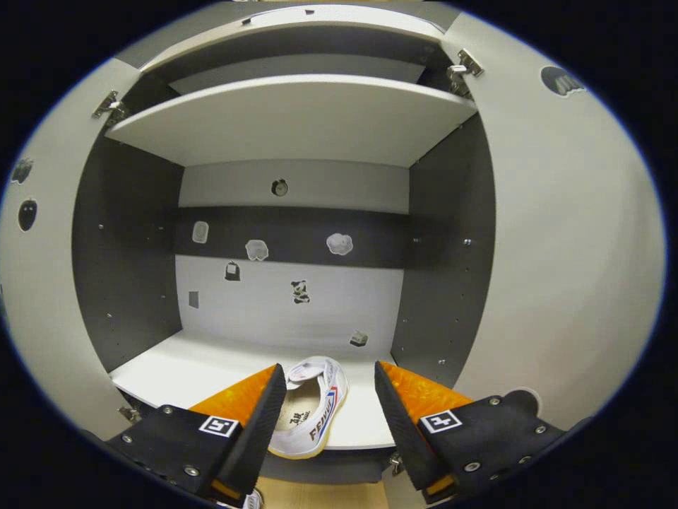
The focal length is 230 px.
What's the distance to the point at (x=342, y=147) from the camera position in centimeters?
Around 35.7 centimetres.
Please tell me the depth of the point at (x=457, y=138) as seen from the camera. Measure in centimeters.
Around 22.6 centimetres.
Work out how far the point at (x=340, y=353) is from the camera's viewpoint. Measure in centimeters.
Around 44.6 centimetres.
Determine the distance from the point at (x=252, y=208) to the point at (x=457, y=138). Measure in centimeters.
Around 38.5 centimetres.
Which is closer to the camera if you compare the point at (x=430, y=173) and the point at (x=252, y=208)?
The point at (x=430, y=173).
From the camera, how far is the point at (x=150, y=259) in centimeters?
Around 33.0 centimetres.
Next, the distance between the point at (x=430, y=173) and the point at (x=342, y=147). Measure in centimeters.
Around 15.8 centimetres.
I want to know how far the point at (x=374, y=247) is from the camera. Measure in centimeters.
Around 43.5 centimetres.
